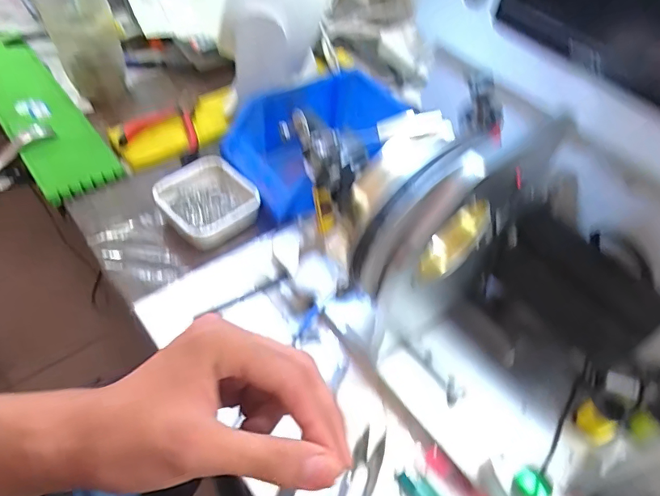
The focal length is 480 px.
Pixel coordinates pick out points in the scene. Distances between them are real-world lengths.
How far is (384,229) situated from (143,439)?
15.3 cm

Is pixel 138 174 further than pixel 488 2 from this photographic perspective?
Yes

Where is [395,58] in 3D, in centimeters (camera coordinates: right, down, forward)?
(9.8, -28.2, 72.6)

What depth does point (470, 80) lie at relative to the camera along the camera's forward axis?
0.28 metres

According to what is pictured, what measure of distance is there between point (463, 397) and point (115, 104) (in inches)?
22.95

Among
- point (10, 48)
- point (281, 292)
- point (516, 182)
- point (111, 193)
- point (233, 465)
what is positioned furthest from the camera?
point (10, 48)

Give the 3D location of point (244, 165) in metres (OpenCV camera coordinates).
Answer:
(-0.090, -0.087, 0.507)

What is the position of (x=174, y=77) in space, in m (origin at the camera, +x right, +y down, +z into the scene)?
(-0.223, -0.243, 0.688)

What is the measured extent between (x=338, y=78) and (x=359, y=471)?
406 mm

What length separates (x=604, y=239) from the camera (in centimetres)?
34.9

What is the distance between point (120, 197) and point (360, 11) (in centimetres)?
46.4

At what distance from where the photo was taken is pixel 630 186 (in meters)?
0.33

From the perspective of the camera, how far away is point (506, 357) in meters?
0.40

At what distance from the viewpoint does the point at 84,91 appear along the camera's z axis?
0.65 m

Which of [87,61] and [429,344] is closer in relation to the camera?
[429,344]

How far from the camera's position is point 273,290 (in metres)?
0.44

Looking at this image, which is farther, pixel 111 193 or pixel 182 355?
pixel 111 193

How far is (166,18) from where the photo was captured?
771 mm

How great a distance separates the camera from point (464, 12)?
0.33m

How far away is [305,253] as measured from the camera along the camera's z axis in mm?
435

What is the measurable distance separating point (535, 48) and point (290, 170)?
24.5 cm

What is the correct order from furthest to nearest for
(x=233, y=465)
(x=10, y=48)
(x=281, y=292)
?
1. (x=10, y=48)
2. (x=281, y=292)
3. (x=233, y=465)

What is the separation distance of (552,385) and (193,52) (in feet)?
1.94
